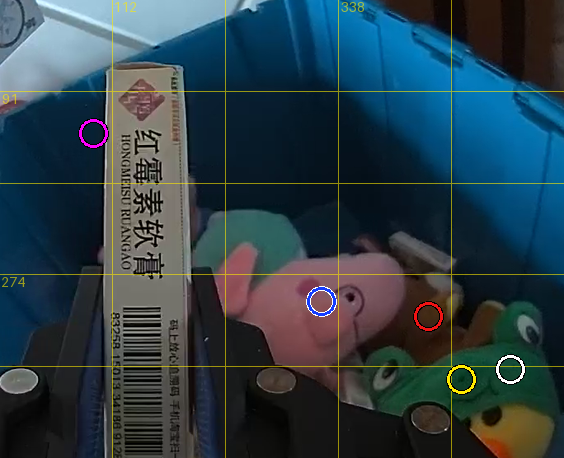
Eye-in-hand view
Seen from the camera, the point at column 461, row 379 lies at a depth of 10.6 inches.
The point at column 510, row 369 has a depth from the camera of 10.5 inches.
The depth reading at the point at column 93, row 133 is 18.8 inches.
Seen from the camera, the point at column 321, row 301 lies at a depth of 13.2 inches.
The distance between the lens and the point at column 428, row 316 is 14.0 inches.
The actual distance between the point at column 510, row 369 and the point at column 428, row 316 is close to 3.7 inches.
